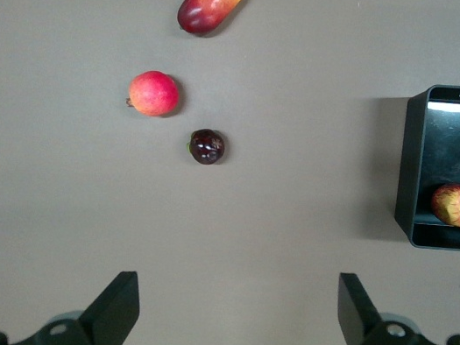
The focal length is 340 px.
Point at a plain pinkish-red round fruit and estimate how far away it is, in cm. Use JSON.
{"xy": [152, 90], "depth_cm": 54.5}
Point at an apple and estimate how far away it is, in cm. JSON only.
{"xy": [458, 204], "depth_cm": 53.3}
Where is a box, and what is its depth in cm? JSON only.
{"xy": [458, 141], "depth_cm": 58.4}
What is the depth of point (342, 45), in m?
0.579
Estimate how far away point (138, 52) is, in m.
0.606
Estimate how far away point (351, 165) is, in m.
0.603
